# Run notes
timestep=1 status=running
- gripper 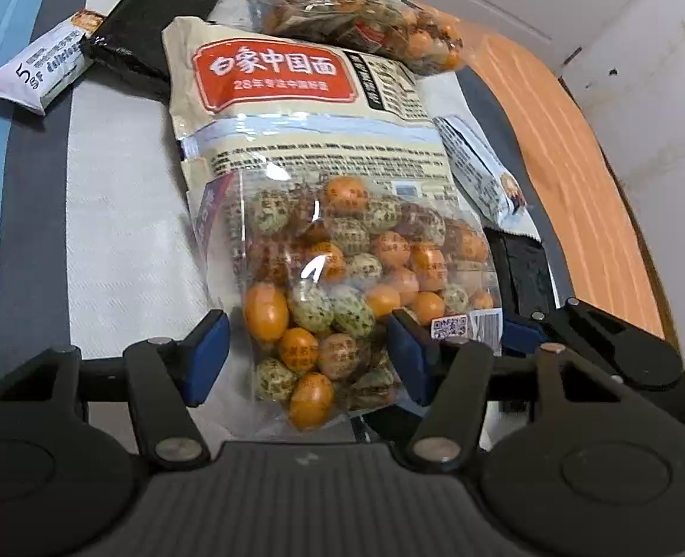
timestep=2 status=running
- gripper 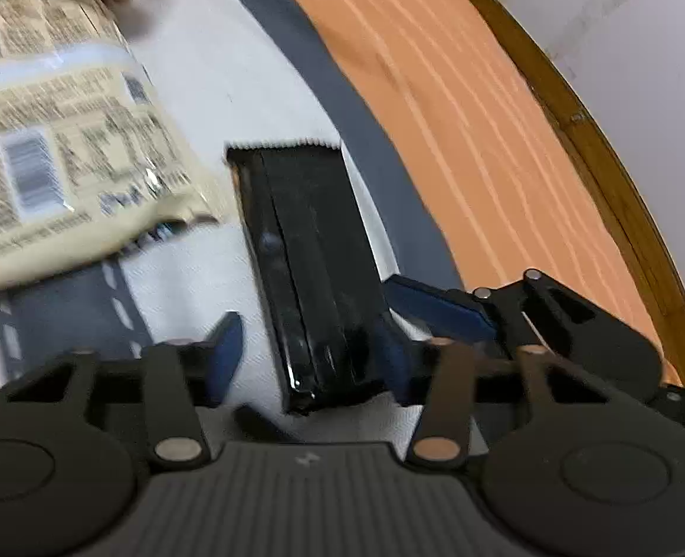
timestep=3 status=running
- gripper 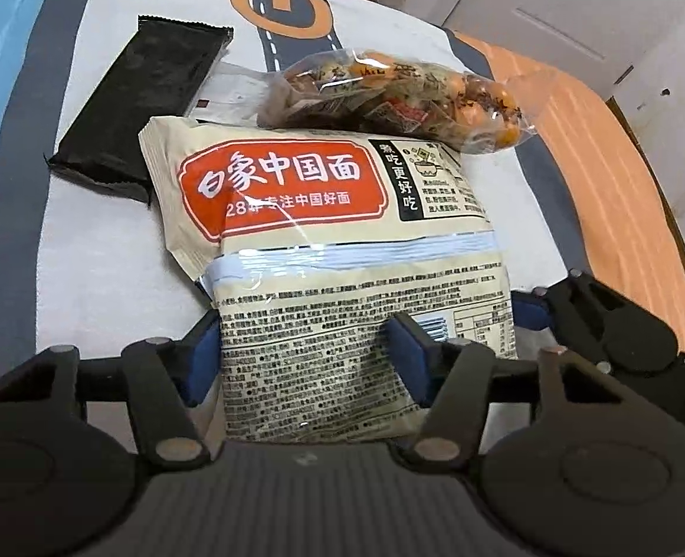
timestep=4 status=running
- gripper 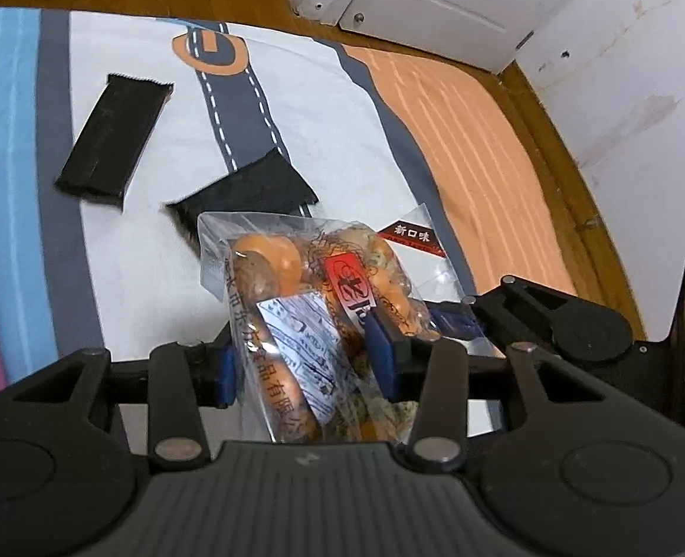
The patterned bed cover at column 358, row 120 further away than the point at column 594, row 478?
Yes.
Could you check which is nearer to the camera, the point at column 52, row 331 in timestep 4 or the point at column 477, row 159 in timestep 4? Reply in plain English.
Of the point at column 52, row 331 in timestep 4 and the point at column 477, row 159 in timestep 4, nearest the camera position is the point at column 52, row 331 in timestep 4.
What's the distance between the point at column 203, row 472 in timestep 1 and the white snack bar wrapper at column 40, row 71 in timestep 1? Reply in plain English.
Measured in 3D, the distance from the point at column 203, row 472 in timestep 1 to the white snack bar wrapper at column 40, row 71 in timestep 1 is 206 millimeters.
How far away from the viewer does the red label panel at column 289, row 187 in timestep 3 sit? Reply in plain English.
From where the picture was taken, the red label panel at column 289, row 187 in timestep 3 is about 152 millimeters away.
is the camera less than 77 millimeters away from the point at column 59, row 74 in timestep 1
No.
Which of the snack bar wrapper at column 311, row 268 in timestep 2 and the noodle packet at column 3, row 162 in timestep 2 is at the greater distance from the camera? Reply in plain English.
Comparing how far the snack bar wrapper at column 311, row 268 in timestep 2 and the noodle packet at column 3, row 162 in timestep 2 are from the camera, the farther is the snack bar wrapper.
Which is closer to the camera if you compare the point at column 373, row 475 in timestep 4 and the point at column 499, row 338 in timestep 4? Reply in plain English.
Of the point at column 373, row 475 in timestep 4 and the point at column 499, row 338 in timestep 4, the lower depth value goes to the point at column 373, row 475 in timestep 4.
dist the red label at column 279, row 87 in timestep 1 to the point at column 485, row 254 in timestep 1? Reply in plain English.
A straight line from the red label at column 279, row 87 in timestep 1 to the point at column 485, row 254 in timestep 1 would be 126 millimeters long.
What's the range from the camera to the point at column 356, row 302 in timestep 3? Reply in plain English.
The distance from the camera to the point at column 356, row 302 in timestep 3 is 151 millimeters.
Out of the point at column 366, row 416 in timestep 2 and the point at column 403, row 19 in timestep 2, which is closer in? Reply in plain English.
Comparing the point at column 366, row 416 in timestep 2 and the point at column 403, row 19 in timestep 2, the smaller distance from the camera belongs to the point at column 366, row 416 in timestep 2.
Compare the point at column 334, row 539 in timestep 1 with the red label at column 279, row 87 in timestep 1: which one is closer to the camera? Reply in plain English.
Of the point at column 334, row 539 in timestep 1 and the red label at column 279, row 87 in timestep 1, nearest the camera position is the point at column 334, row 539 in timestep 1.
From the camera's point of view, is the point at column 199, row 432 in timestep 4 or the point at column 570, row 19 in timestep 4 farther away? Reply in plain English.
Between the point at column 570, row 19 in timestep 4 and the point at column 199, row 432 in timestep 4, the one lying at greater depth is the point at column 570, row 19 in timestep 4.
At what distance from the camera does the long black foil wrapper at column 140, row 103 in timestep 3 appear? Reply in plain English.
Seen from the camera, the long black foil wrapper at column 140, row 103 in timestep 3 lies at a depth of 186 millimeters.
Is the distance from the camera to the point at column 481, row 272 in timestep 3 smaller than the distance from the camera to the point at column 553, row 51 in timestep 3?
Yes.
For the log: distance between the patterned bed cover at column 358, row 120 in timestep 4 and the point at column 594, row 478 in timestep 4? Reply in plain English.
The direct distance between the patterned bed cover at column 358, row 120 in timestep 4 and the point at column 594, row 478 in timestep 4 works out to 437 millimeters.
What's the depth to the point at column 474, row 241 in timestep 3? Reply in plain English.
Relative to the camera, the point at column 474, row 241 in timestep 3 sits at a depth of 190 millimeters.
